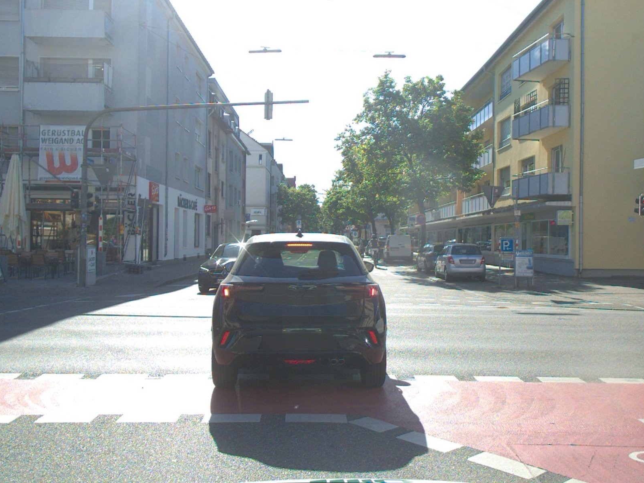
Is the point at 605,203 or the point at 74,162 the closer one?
the point at 74,162

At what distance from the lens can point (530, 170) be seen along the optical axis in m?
34.6

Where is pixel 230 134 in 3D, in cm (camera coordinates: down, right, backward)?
(-849, -764, -5409)

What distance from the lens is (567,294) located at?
2004 centimetres

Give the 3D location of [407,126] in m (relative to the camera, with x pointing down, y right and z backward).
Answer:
(-5.81, 4.54, -34.36)

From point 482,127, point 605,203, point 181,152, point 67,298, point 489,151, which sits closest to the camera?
point 67,298

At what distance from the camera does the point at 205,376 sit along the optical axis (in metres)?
6.90

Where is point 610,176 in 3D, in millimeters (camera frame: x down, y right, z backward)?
(-2665, 12312, -27631)

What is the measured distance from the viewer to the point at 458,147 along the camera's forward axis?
1356 inches

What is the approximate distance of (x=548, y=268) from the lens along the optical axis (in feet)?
101

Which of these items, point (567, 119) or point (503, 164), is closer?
point (567, 119)

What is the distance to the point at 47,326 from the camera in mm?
10876

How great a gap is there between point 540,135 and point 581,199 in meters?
4.37

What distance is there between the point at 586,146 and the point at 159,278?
60.6 feet

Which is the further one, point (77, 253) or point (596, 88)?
point (596, 88)

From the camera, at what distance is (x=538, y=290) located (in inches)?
824

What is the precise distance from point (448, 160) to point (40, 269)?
810 inches

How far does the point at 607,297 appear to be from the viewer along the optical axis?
18827 mm

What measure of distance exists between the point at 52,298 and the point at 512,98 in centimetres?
2797

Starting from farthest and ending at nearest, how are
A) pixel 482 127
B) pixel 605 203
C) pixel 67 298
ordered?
1. pixel 482 127
2. pixel 605 203
3. pixel 67 298

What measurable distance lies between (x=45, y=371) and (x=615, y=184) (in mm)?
25851

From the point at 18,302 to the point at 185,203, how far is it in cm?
2200

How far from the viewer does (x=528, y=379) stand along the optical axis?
7101mm
